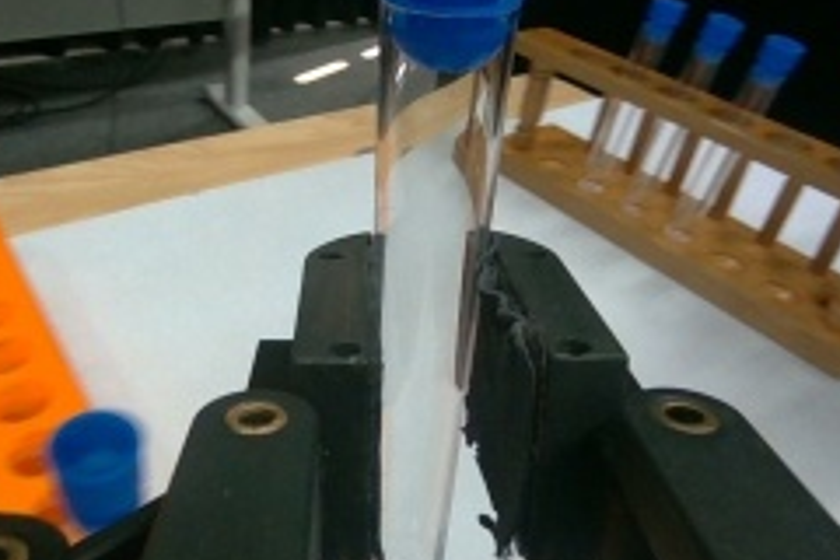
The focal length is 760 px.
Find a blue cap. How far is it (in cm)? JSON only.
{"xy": [92, 446], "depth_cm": 13.1}
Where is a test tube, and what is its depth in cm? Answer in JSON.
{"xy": [666, 8], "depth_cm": 38.8}
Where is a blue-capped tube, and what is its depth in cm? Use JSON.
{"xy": [757, 96], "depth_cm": 36.1}
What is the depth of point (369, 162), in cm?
47.9
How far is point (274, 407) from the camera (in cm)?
7.3
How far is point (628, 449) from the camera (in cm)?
6.9
